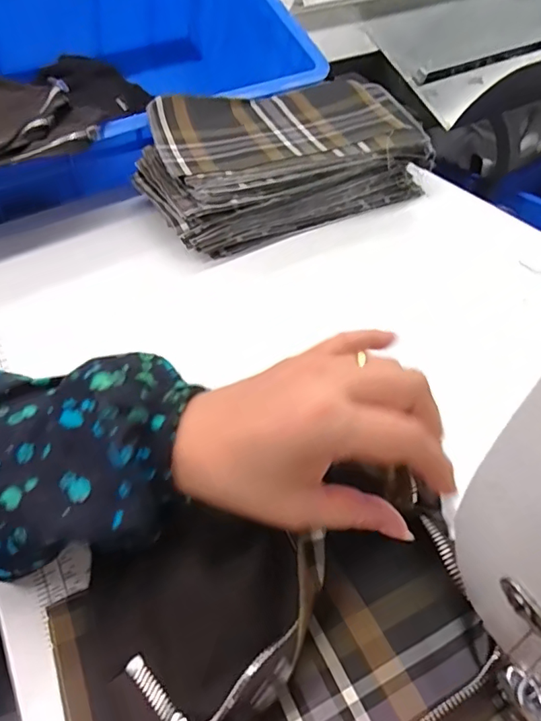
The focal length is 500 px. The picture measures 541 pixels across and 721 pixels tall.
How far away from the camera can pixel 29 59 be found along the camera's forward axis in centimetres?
78.5

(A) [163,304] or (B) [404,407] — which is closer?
(B) [404,407]

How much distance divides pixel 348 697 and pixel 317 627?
0.03 meters

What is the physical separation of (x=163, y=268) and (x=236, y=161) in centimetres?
12.7

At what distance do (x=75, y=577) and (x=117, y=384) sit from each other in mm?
123

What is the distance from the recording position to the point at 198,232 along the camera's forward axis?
0.47 meters

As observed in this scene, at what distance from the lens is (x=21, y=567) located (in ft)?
0.85

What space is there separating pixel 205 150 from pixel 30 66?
495mm

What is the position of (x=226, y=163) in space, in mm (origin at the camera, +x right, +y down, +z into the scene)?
(-43, -194, 490)

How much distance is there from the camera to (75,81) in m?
0.72

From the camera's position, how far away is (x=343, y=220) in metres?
0.52

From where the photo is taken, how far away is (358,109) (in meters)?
0.56

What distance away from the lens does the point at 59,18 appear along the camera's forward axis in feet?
2.43

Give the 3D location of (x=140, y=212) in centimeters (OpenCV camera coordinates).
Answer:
(-14.6, -16.6, 56.0)

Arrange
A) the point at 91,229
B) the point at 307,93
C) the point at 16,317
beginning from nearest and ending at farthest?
the point at 16,317
the point at 91,229
the point at 307,93

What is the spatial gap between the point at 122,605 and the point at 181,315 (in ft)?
0.99

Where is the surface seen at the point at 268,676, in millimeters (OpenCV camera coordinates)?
(-1, 144, 227)

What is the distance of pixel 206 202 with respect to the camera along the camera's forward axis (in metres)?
0.46

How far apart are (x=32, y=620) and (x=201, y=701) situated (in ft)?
0.35

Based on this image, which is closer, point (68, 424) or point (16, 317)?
point (68, 424)

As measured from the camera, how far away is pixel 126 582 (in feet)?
0.88

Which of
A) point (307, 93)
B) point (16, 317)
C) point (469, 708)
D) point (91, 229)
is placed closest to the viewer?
point (469, 708)
